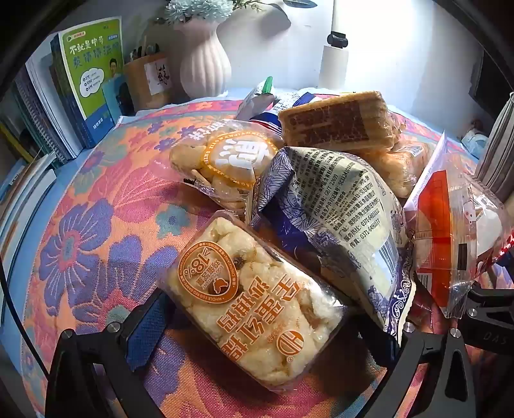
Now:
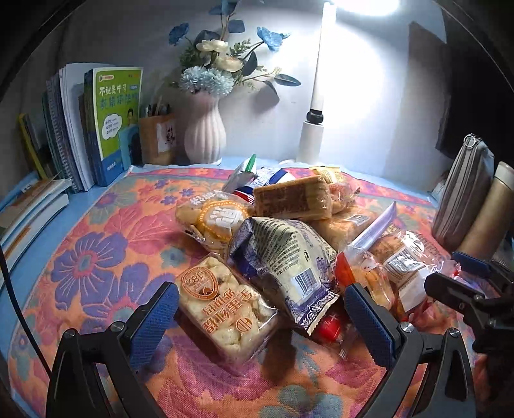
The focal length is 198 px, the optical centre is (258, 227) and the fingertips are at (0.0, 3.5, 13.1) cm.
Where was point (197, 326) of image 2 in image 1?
[215, 345]
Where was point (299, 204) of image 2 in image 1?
[352, 130]
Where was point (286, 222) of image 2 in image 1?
[342, 155]
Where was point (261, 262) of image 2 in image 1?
[310, 220]
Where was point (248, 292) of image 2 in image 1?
[292, 281]
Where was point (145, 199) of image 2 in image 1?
[136, 149]
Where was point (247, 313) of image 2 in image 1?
[293, 320]
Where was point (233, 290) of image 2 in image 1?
[263, 279]
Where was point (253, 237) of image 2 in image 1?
[295, 179]
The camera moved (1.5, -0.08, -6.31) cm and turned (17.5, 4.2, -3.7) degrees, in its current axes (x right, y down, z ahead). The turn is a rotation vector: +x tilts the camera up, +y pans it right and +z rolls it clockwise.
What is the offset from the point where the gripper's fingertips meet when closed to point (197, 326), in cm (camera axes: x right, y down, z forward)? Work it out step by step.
Match in image 1: (215, 345)
Lens distortion: large, but it has little effect on this depth
With the camera's turn undone = (215, 345) rotated by (-17.5, -4.2, 3.7) degrees = (172, 449)
Parallax in y = 449 - 326 = 123 px
Pixels from centre = 449 - 227 = 222 px
Depth = (focal length · move down - pixels from centre · move ahead) / parallax = (198 · (-0.08) - 222 · (-6.31)) / 123 = (-15.84 - (-1400.82)) / 123 = 1384.98 / 123 = 11.3 cm
Right of the camera ≈ -3.9 cm
Down from the camera ≈ 6.5 cm
From the fingertips = (right, down, depth) - fingertips = (-3.9, 6.5, 11.3) - (0.0, 3.5, 13.1) = (-3.9, 3.0, -1.8) cm
Between the fingers? no
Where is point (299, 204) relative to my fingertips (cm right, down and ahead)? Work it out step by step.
Match in image 1: (352, 130)
Lens distortion: too large to triangulate
Estimated depth ≈ 18.0 cm
Right of the camera = (x - centre x) · depth / focal length = (299 - 258) · 18.0 / 198 = 3.7 cm
Down from the camera = (y - centre y) · depth / focal length = (204 - 227) · 18.0 / 198 = -2.1 cm
From the fingertips = (right, down, depth) - fingertips = (3.7, -2.1, 18.0) - (0.0, 3.5, 13.1) = (3.7, -5.6, 4.9) cm
Between the fingers? no
